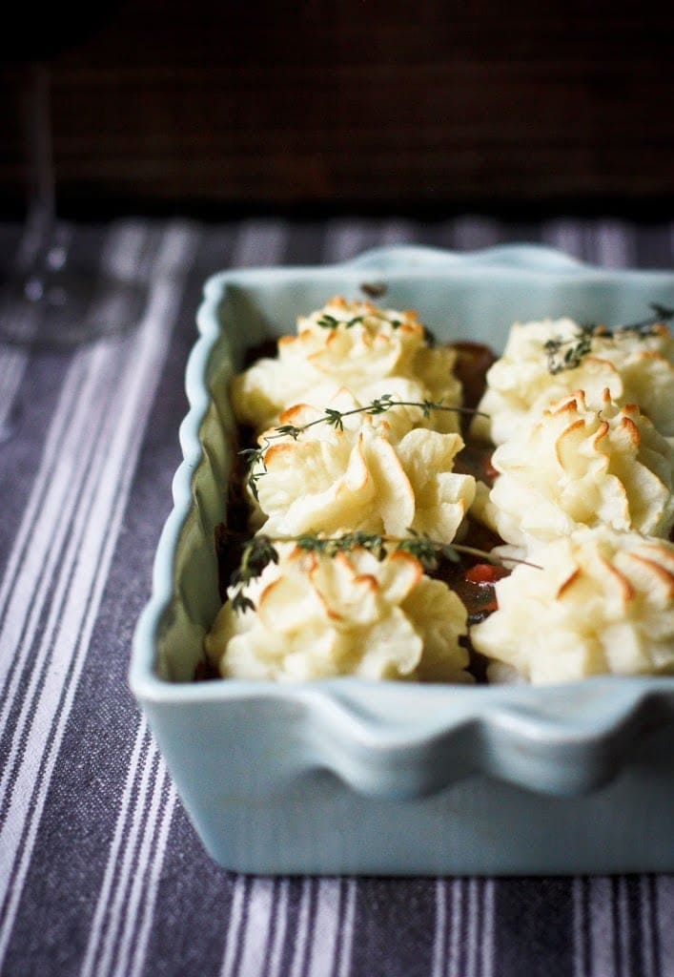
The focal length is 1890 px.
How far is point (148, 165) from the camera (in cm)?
95.1
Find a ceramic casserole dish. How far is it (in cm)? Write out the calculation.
Location: (390, 730)
Opposite edges: (331, 266), (434, 871)
Size in the image = √((434 − 331)² + (871 − 266)²) = 614 px
Physical size ≈ 16.5 cm
Distance = focal length × physical size ÷ size in the image = 1890 × 16.5 ÷ 614 = 50.8 cm
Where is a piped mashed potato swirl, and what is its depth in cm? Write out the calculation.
Location: (342, 621)
Opposite edges: (213, 625), (465, 619)
Size in the image = √((465 − 213)² + (625 − 619)²) = 252 px
Physical size ≈ 6.8 cm
Distance = focal length × physical size ÷ size in the image = 1890 × 6.8 ÷ 252 = 51.0 cm
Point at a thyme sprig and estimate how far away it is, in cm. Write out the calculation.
Location: (347, 544)
Opposite edges: (241, 562), (534, 565)
Size in the image = √((534 − 241)² + (565 − 562)²) = 293 px
Physical size ≈ 8.2 cm
Distance = focal length × physical size ÷ size in the image = 1890 × 8.2 ÷ 293 = 52.9 cm
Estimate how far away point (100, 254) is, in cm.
89.9
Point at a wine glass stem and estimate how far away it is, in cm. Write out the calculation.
Location: (38, 167)
Opposite edges: (34, 267), (40, 62)
Size in the image = √((40 − 34)² + (267 − 62)²) = 205 px
Physical size ≈ 9.1 cm
Distance = focal length × physical size ÷ size in the image = 1890 × 9.1 ÷ 205 = 83.9 cm
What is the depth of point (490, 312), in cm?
68.1
